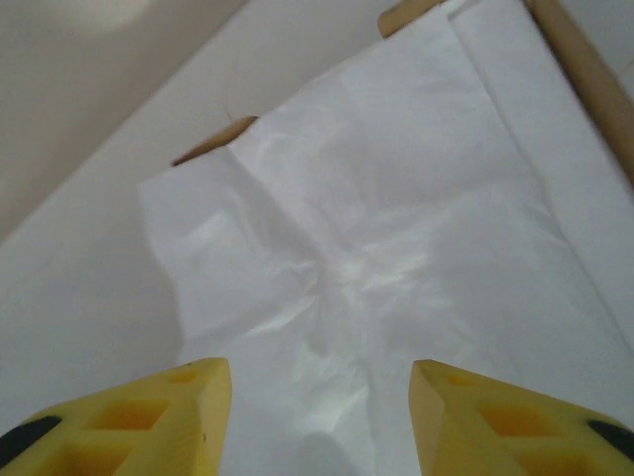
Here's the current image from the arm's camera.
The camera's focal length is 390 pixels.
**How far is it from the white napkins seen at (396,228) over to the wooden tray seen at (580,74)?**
Approximately 0.100 meters.

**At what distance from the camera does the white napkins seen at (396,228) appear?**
Approximately 0.187 meters.

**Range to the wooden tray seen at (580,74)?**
Approximately 0.163 meters.

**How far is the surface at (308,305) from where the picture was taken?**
Approximately 0.197 meters.

